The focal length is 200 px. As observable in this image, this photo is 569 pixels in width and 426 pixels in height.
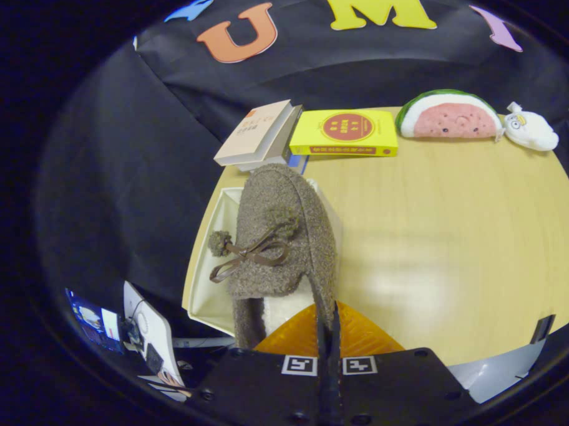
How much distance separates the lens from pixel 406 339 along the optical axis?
225 mm

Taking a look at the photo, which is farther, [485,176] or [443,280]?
[485,176]

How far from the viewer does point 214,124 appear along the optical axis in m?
0.919

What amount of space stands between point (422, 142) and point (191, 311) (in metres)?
0.660

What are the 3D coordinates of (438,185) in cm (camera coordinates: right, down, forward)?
(32.3, -7.2, 33.5)

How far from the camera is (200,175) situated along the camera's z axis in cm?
97.2

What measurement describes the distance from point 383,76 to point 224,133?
822mm

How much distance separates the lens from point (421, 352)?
0.051 meters

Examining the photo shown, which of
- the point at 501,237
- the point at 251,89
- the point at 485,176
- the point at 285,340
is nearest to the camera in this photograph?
the point at 285,340

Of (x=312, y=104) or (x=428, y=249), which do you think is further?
(x=312, y=104)

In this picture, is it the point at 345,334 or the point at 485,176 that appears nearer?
the point at 345,334

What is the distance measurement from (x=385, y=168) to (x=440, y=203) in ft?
0.532

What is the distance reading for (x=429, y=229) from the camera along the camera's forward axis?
305 mm

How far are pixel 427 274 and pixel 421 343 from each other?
15.1 cm

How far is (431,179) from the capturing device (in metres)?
0.349

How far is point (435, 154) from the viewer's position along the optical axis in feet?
1.209

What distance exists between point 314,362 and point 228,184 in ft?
2.100

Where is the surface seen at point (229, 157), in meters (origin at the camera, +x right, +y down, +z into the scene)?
(-0.159, -0.172, 0.527)

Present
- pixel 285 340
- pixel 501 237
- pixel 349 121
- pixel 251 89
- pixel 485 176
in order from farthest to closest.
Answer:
pixel 251 89 > pixel 349 121 > pixel 485 176 > pixel 501 237 > pixel 285 340

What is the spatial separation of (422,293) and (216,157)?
2.080ft

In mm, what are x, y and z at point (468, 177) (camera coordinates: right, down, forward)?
(404, -99, 302)

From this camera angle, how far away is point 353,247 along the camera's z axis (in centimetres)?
36.1

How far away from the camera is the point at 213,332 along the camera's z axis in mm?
1011
